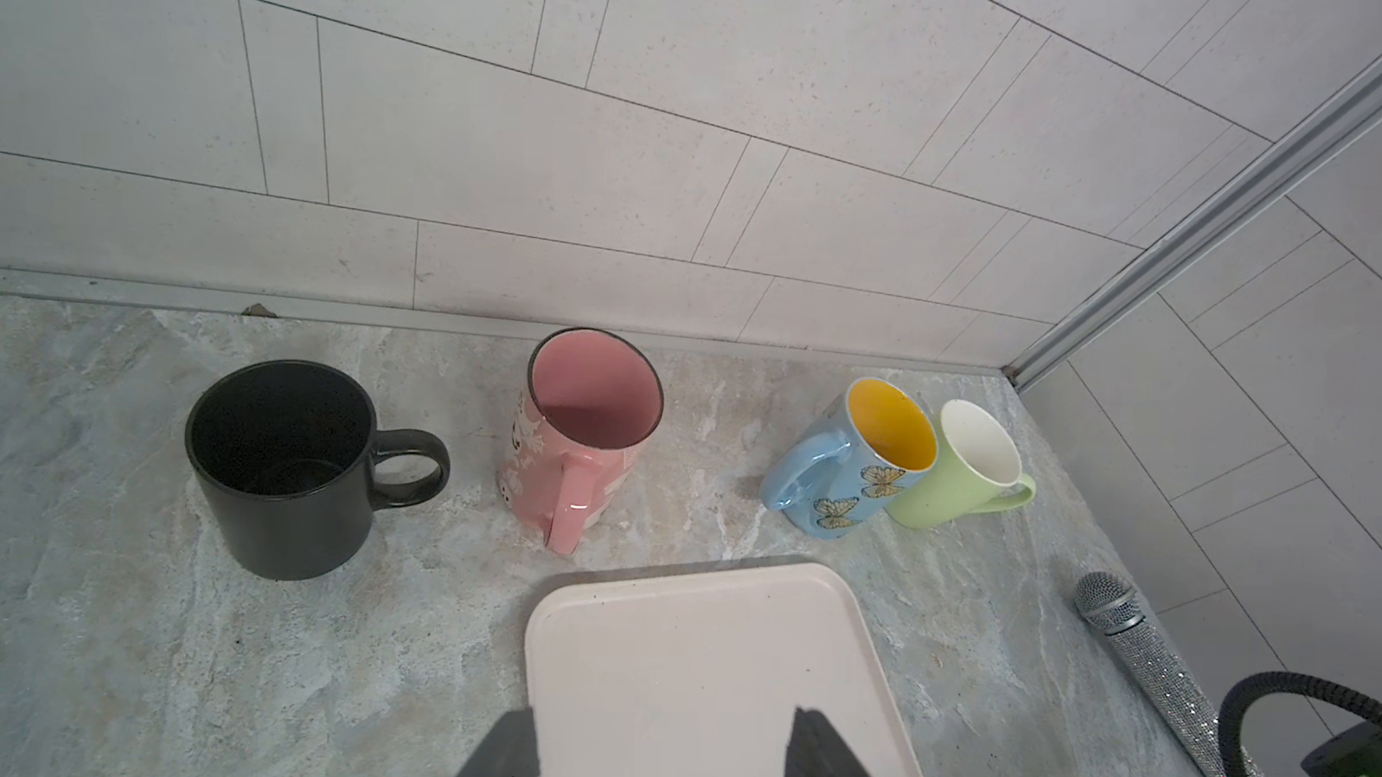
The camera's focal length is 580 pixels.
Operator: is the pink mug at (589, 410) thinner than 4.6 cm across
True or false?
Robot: False
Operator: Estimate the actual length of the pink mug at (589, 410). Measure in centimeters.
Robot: ~13.1 cm
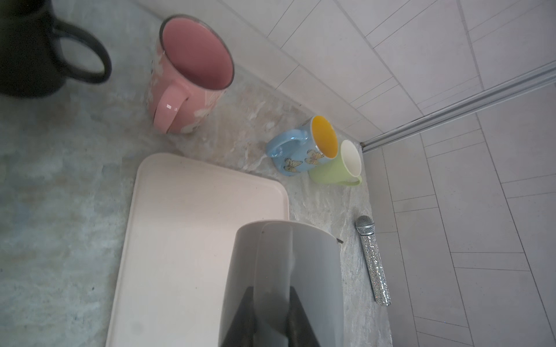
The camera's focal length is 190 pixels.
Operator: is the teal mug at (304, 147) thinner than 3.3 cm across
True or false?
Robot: False
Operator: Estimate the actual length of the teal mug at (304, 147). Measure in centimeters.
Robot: ~13.5 cm
